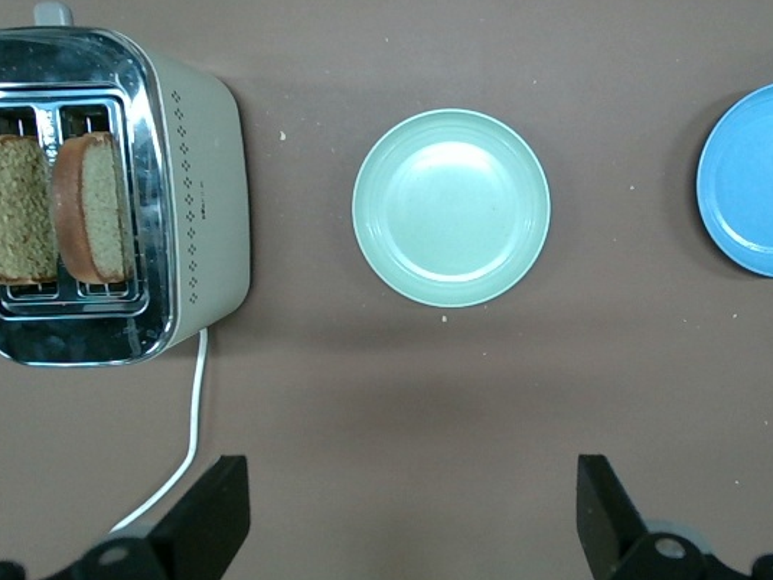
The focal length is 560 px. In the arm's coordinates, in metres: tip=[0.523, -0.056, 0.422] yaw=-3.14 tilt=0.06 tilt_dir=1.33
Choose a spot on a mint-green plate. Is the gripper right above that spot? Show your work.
Mint-green plate: pixel (450, 195)
Spot straight below the gripper: (447, 254)
Error right in the picture ≈ 0.004 m
Error up in the picture ≈ 0.060 m
Picture right, in the arm's axes = (cos(yaw), sin(yaw)) = (cos(-3.14), sin(-3.14)) = (-1.000, -0.002)
Picture up, in the arm's axes = (-sin(yaw), cos(yaw)) = (0.002, -1.000)
Move = error right × picture right + error up × picture up = 0.004 × (-1.000, -0.002) + 0.060 × (0.002, -1.000) = (-0.004, -0.060) m
Target = tip + move = (0.523, -0.056) + (-0.004, -0.060) = (0.519, -0.116) m
Distance to move = √((-0.004)² + (-0.060)²) = 0.060 m
Lined up (within 0.02 m)? 0.060 ≥ 0.02, so no
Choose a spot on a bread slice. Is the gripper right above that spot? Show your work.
Bread slice: pixel (20, 256)
Spot straight below the gripper: (447, 254)
Error right in the picture ≈ -0.303 m
Error up in the picture ≈ 0.030 m
Picture right, in the arm's axes = (cos(yaw), sin(yaw)) = (cos(-3.14), sin(-3.14)) = (-1.000, -0.002)
Picture up, in the arm's axes = (-sin(yaw), cos(yaw)) = (0.002, -1.000)
Move = error right × picture right + error up × picture up = -0.303 × (-1.000, -0.002) + 0.030 × (0.002, -1.000) = (0.303, -0.029) m
Target = tip + move = (0.523, -0.056) + (0.303, -0.029) = (0.826, -0.085) m
Distance to move = √(0.303² + (-0.029)²) = 0.304 m
Lined up (within 0.02 m)? 0.304 ≥ 0.02, so no
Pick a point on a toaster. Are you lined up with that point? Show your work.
Toaster: pixel (62, 80)
Spot straight below the gripper: (447, 254)
Error right in the picture ≈ -0.264 m
Error up in the picture ≈ 0.153 m
Picture right, in the arm's axes = (cos(yaw), sin(yaw)) = (cos(-3.14), sin(-3.14)) = (-1.000, -0.002)
Picture up, in the arm's axes = (-sin(yaw), cos(yaw)) = (0.002, -1.000)
Move = error right × picture right + error up × picture up = -0.264 × (-1.000, -0.002) + 0.153 × (0.002, -1.000) = (0.264, -0.152) m
Target = tip + move = (0.523, -0.056) + (0.264, -0.152) = (0.787, -0.208) m
Distance to move = √(0.264² + (-0.152)²) = 0.305 m
Lined up (within 0.02 m)? 0.305 ≥ 0.02, so no
